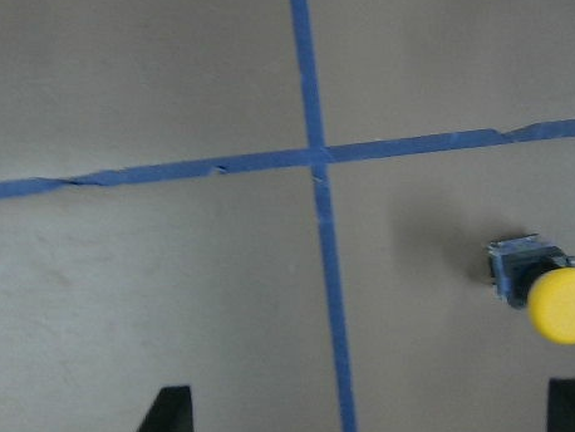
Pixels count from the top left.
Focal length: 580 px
* **depth at the spot at (421, 221):** 346 mm
* **camera-to-spot at (4, 368) distance:** 382 mm
* **the spot at (353, 60) distance from the spot at (421, 221):** 103 mm
* **the spot at (127, 431) distance from viewpoint:** 389 mm
* **the spot at (353, 60) camera range:** 325 mm
